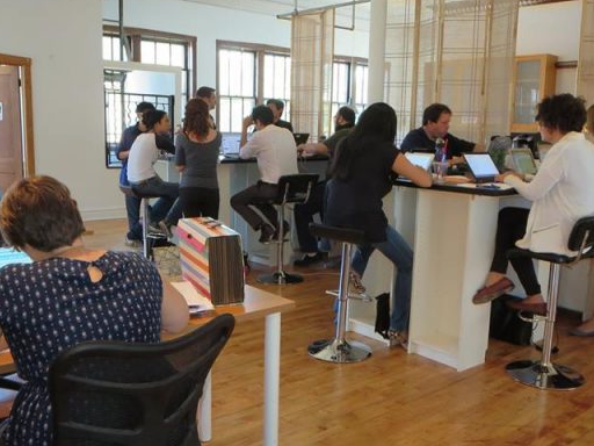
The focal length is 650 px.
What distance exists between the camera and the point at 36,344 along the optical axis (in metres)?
1.44

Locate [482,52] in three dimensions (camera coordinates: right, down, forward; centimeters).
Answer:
(163, -149, 567)

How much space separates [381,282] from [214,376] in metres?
1.37

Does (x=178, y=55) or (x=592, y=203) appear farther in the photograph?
(x=178, y=55)

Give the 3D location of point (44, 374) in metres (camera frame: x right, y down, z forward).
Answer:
(-0.57, 0.34, 1.48)

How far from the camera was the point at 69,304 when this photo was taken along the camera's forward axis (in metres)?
1.43

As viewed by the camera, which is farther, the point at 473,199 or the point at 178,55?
the point at 178,55

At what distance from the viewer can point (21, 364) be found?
1488mm

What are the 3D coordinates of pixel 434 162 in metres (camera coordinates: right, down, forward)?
(0.87, -0.38, 4.08)

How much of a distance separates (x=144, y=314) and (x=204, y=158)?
3.80m

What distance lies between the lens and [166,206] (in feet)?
20.1

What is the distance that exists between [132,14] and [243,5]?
2.08 meters

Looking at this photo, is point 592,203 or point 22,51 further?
point 22,51

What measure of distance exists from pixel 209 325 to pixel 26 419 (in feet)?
1.55

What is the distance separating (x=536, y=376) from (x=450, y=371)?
463mm

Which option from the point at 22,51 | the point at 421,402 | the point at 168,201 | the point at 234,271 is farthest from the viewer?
the point at 22,51

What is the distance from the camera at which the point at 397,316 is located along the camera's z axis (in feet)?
13.2

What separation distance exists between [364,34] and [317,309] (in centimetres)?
932

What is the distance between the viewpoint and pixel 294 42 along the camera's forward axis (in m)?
7.29

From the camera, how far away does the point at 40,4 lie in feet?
25.2

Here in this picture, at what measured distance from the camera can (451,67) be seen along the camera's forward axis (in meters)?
5.88

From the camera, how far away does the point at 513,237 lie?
3691 mm

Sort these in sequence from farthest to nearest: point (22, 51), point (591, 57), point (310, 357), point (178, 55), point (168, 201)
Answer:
point (178, 55) → point (22, 51) → point (168, 201) → point (591, 57) → point (310, 357)
